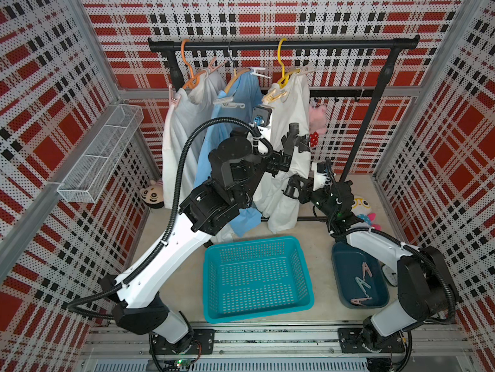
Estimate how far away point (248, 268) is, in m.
0.92
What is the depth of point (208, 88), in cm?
72.9
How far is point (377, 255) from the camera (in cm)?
56.0
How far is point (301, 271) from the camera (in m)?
0.81
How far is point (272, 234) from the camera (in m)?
1.00
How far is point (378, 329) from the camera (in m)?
0.63
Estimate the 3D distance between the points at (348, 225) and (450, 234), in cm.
45.3
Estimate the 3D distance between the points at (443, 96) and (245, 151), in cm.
88.0
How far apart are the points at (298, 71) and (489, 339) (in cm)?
97.6
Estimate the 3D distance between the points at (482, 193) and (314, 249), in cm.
56.9
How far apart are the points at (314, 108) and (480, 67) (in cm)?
49.9
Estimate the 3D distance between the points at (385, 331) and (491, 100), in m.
0.71
